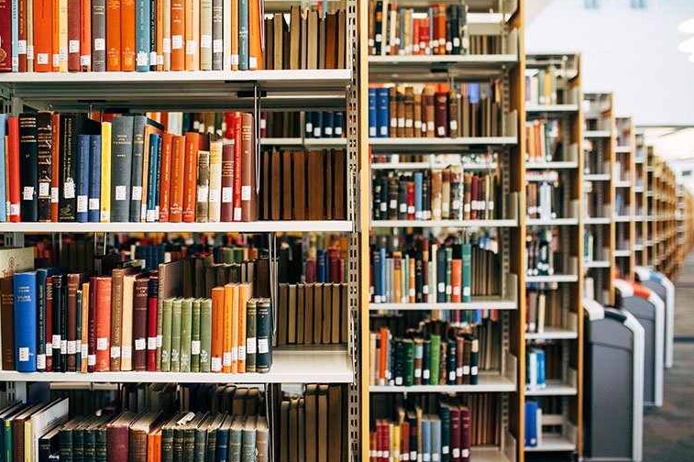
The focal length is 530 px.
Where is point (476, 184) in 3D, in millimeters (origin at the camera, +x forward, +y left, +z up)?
(3042, -733, 263)

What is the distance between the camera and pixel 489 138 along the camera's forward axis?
2877mm

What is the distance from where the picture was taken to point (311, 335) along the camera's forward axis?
1.95 meters

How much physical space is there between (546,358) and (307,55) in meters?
2.92

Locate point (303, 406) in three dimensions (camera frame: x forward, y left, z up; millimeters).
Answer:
(1807, 146, -595)

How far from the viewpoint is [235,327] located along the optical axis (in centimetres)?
160

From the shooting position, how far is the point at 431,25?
3.11 meters

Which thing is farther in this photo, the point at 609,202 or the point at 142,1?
the point at 609,202

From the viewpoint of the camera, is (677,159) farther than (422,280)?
Yes

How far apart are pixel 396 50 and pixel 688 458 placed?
332cm

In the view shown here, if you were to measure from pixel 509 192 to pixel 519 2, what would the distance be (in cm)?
102

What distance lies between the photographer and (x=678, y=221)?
16069 millimetres

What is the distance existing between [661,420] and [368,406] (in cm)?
386

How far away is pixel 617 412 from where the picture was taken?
3560mm

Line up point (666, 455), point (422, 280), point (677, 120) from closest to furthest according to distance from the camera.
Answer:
point (422, 280) → point (666, 455) → point (677, 120)

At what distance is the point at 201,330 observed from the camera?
1603 millimetres

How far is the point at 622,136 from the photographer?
582 centimetres

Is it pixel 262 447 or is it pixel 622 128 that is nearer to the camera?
pixel 262 447

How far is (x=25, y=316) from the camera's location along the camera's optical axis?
1578 mm

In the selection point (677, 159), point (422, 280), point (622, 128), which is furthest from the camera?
point (677, 159)

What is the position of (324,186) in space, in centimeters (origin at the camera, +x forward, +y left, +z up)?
(174, 8, 15)

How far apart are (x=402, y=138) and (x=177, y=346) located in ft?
5.90

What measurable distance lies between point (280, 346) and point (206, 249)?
1.44 m
